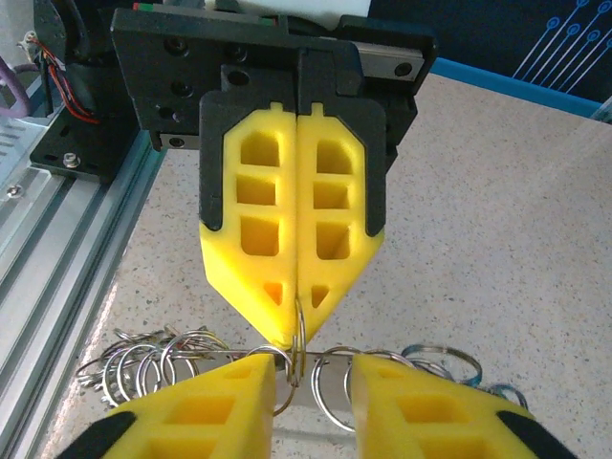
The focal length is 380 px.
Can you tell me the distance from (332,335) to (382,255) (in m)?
0.100

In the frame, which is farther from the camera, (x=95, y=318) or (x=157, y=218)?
(x=157, y=218)

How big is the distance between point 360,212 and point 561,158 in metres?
0.574

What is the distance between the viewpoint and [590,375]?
0.346m

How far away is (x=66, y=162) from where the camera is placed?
325mm

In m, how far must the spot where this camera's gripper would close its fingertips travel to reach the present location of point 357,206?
0.045

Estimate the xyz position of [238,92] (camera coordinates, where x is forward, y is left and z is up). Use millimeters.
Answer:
(104, 19, 39)

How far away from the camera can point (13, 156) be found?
0.331 metres

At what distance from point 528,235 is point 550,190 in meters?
0.106

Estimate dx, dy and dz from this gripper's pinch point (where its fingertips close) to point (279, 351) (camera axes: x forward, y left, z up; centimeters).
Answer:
(0.9, 0.9, 0.2)

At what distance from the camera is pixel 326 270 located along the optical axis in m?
0.100

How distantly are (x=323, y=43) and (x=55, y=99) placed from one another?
384mm

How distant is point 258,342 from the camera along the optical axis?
29.1cm

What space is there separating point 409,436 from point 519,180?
1.685ft

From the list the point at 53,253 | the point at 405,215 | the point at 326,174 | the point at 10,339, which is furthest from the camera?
the point at 405,215

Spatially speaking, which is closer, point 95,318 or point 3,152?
point 95,318

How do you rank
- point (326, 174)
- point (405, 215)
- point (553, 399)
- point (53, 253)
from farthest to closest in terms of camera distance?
point (405, 215)
point (553, 399)
point (53, 253)
point (326, 174)

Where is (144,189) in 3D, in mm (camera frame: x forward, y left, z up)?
(348, 152, 41)

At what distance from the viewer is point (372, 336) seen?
31.7cm

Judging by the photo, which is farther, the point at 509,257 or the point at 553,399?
the point at 509,257

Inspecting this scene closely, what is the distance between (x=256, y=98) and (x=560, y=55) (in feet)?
2.434

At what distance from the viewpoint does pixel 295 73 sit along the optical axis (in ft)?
0.367

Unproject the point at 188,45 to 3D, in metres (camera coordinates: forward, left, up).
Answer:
(0.105, 0.033, 0.053)

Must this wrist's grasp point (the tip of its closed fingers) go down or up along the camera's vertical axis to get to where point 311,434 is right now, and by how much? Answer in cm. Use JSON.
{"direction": "down", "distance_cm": 10.8}

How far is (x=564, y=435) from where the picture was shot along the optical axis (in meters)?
0.307

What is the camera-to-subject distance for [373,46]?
12.5 cm

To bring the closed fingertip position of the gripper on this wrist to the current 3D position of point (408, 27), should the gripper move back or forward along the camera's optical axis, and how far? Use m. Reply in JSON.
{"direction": "forward", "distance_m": 0.033}
